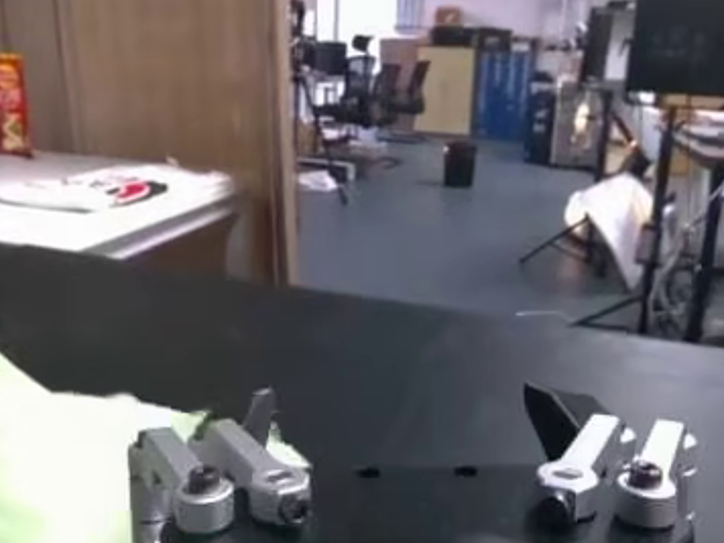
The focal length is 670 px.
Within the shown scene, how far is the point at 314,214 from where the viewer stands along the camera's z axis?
13.796ft

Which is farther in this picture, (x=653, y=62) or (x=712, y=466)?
(x=653, y=62)

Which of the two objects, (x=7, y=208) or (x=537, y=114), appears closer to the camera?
(x=7, y=208)

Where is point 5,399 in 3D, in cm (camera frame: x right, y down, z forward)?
(-20.6, 7.3, 38.9)

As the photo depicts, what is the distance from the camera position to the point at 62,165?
129.1cm

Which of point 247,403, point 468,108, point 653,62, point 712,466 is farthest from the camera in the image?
point 468,108

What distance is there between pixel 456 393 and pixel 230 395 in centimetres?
16.0

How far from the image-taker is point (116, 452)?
1.197 feet

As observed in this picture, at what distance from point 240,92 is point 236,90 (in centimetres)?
1.0

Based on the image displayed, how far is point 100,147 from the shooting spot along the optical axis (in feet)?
5.192

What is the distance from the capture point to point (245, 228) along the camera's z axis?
1.315 metres

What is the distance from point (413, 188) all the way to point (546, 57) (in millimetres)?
3131

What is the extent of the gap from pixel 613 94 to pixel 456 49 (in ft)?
13.765

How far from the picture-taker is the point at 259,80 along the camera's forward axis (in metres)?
1.499

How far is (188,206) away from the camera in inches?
42.16

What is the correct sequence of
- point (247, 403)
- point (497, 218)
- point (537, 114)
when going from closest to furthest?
point (247, 403), point (497, 218), point (537, 114)

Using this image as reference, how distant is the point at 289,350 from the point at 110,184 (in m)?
0.656

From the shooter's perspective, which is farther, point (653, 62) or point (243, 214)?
point (653, 62)

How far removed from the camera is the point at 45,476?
333mm

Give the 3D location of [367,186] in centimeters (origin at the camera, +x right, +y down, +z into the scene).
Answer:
(3.9, -65.2, 507.5)

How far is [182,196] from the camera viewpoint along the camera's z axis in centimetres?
108.2

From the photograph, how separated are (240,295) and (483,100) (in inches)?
281.50

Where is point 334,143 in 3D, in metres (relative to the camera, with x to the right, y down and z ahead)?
(-0.263, -1.236, 6.413)
